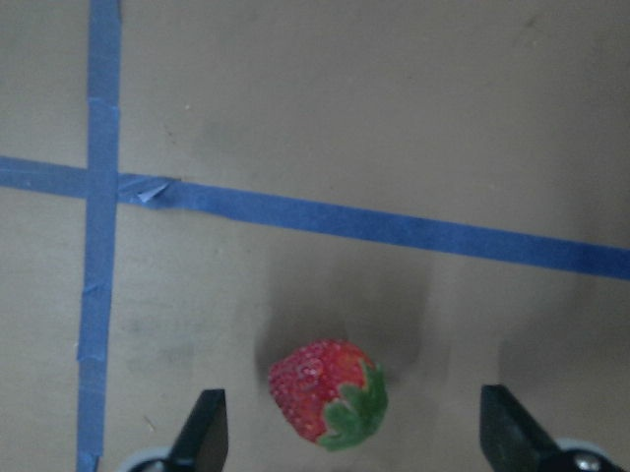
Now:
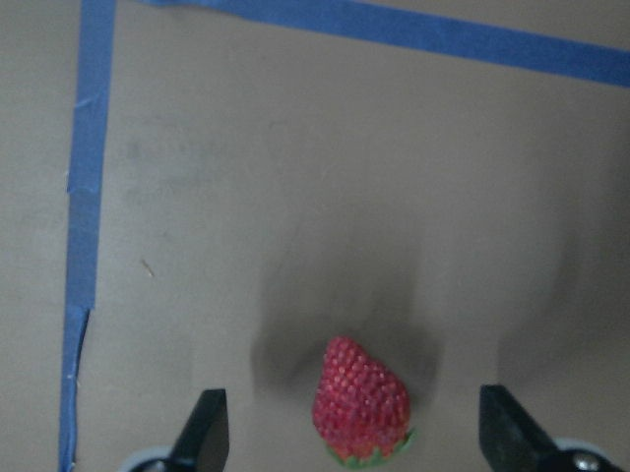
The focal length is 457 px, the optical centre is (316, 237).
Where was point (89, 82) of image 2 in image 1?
[94, 270]
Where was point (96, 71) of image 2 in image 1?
[101, 261]
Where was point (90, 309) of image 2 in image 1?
[98, 457]
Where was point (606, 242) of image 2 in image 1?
[571, 405]
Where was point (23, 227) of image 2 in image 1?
[39, 388]
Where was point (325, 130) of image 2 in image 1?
[305, 310]
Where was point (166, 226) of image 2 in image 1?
[165, 389]
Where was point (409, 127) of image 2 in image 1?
[382, 307]
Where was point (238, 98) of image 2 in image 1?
[227, 284]
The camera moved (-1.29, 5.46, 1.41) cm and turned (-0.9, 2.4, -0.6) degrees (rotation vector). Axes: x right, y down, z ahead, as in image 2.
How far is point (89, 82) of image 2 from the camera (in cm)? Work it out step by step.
Match in image 1: (94, 270)
Lens distortion: small
With the camera's turn undone = (94, 270) rotated by (0.9, -2.4, 0.6) degrees = (70, 261)
Shift in y = 261 - 82 = 179 px
Pixels from centre = 261 - 237 = 24 px
Depth = (focal length * move down - pixels from centre * move ahead) / shift = (457 * 5.46 - 24 * 1.41) / 179 = (2495.22 - 33.84) / 179 = 2461.38 / 179 = 13.8 cm
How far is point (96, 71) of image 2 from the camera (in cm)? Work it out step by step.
Match in image 1: (101, 261)
Lens distortion: small
With the camera's turn undone = (101, 261) rotated by (0.9, -2.4, 0.6) degrees = (77, 252)
Shift in y = 252 - 71 = 181 px
Pixels from centre = 252 - 237 = 15 px
Depth = (focal length * move down - pixels from centre * move ahead) / shift = (457 * 5.46 - 15 * 1.41) / 181 = (2495.22 - 21.15) / 181 = 2474.07 / 181 = 13.7 cm
